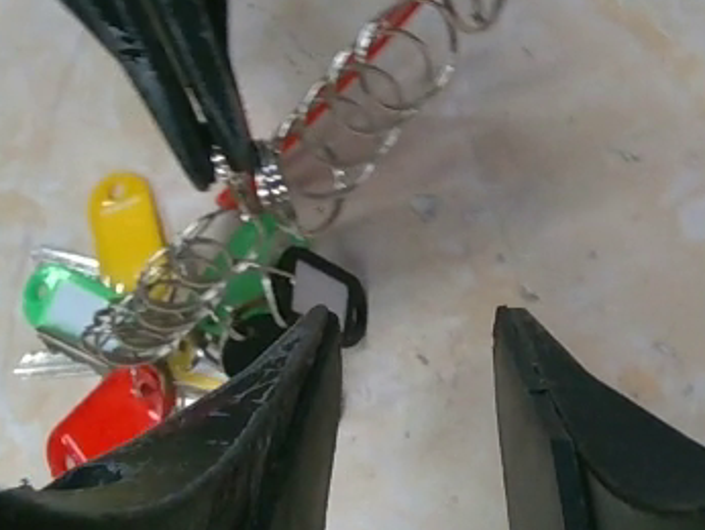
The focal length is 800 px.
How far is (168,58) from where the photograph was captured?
146 millimetres

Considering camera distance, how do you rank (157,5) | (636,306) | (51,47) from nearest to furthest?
1. (157,5)
2. (636,306)
3. (51,47)

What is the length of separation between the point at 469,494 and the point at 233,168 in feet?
0.414

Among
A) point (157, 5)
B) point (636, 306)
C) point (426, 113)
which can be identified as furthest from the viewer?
point (426, 113)

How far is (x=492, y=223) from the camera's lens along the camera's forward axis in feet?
0.809

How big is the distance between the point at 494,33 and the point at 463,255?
0.076 meters

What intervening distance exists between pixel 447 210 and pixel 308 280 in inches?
2.17

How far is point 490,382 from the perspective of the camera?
0.779ft

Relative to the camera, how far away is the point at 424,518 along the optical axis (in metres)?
0.234

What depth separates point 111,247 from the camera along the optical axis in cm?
27.0

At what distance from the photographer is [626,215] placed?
23.8cm

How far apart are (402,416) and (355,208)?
0.067 meters

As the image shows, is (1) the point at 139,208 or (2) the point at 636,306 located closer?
(2) the point at 636,306

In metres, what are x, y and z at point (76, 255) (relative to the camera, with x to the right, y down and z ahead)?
(-0.091, -0.003, 0.276)

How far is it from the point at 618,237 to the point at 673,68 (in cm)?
5.9

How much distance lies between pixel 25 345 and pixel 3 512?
0.822 ft

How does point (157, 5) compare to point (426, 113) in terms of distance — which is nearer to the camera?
point (157, 5)

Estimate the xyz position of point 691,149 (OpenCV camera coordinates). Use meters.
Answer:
(0.105, -0.036, 0.237)

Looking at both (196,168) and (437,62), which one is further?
(437,62)

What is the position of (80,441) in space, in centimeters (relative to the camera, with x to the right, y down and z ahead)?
(-7.9, 5.1, 24.7)

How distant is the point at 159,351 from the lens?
21.5 centimetres

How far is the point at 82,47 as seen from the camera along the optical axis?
0.292 m

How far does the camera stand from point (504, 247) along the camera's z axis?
0.244 m
